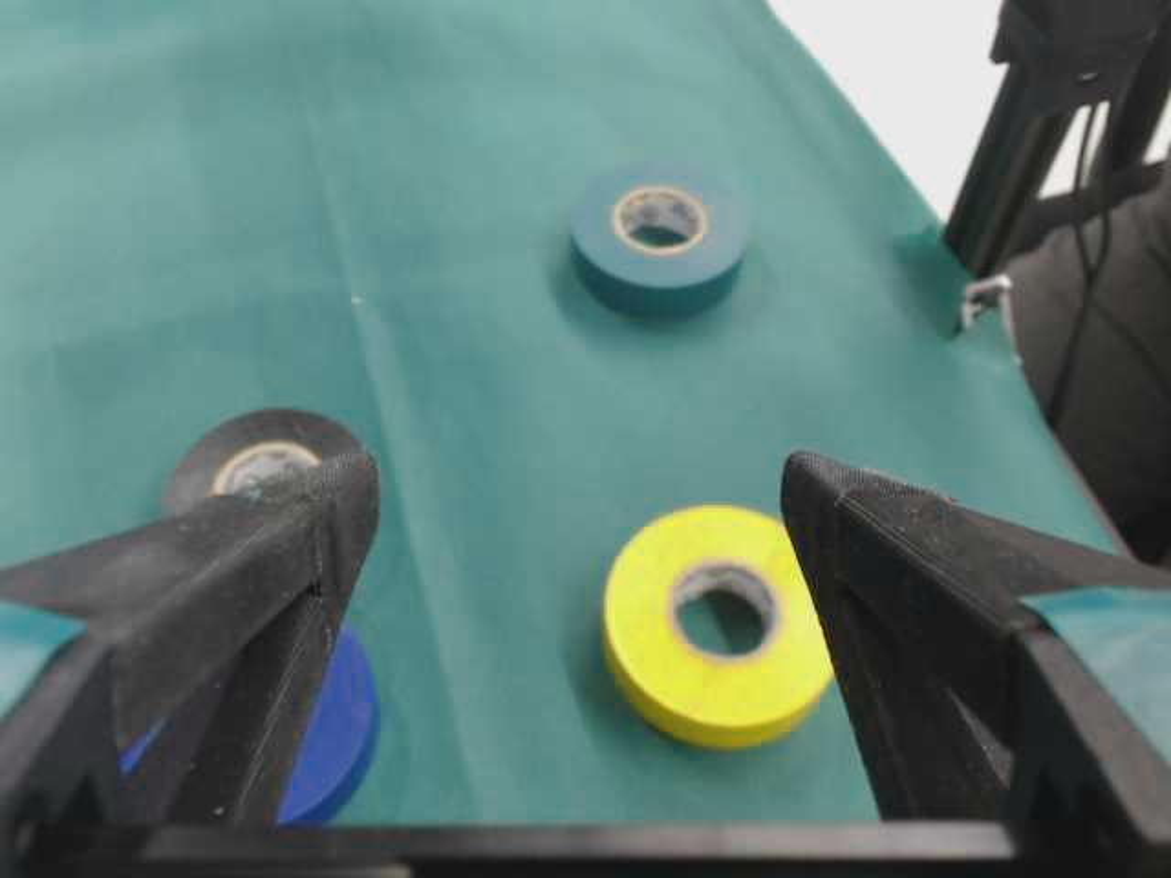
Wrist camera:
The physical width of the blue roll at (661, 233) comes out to 6.9 cm.
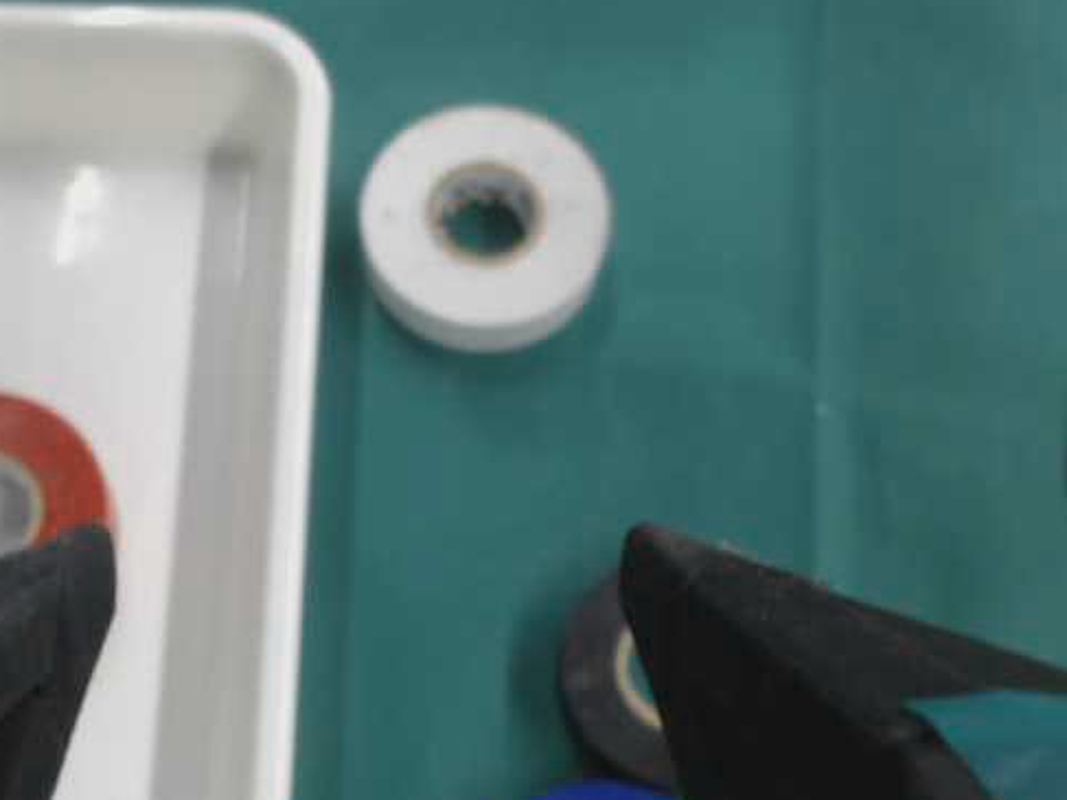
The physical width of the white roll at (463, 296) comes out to 7.7 cm.
